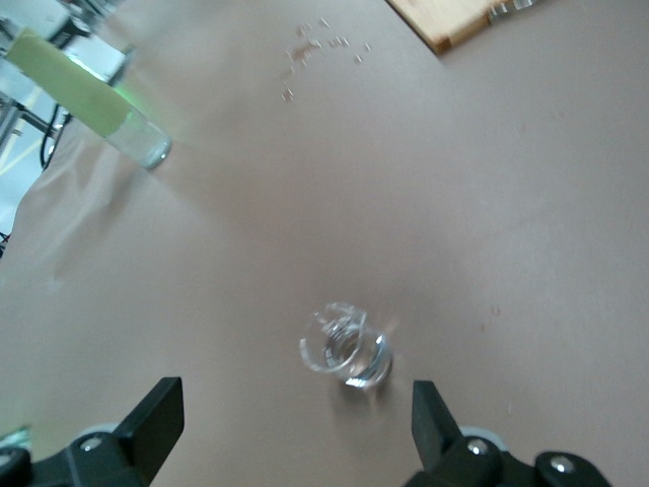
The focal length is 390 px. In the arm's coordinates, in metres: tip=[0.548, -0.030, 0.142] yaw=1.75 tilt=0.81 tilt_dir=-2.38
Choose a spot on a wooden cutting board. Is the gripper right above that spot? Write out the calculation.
Wooden cutting board: at (444, 22)
Where the gripper would land: (411, 419)
Gap right in the picture ≈ 0.090 m
Gap up in the picture ≈ 0.399 m
Picture right, in the arm's axes = (cos(yaw), sin(yaw)) = (cos(1.75), sin(1.75)) = (-0.178, 0.984)
Picture up, in the arm's axes = (-sin(yaw), cos(yaw)) = (-0.984, -0.178)
Move = gap right · picture right + gap up · picture up = 0.090 · (-0.178, 0.984) + 0.399 · (-0.984, -0.178) = (-0.409, 0.018) m
New position = tip + move = (0.548, -0.030) + (-0.409, 0.018) = (0.139, -0.012) m
Length of the move = √((-0.409)² + 0.018²) = 0.409 m
Lined up (within 0.02 m)? 0.409 ≥ 0.02, so no
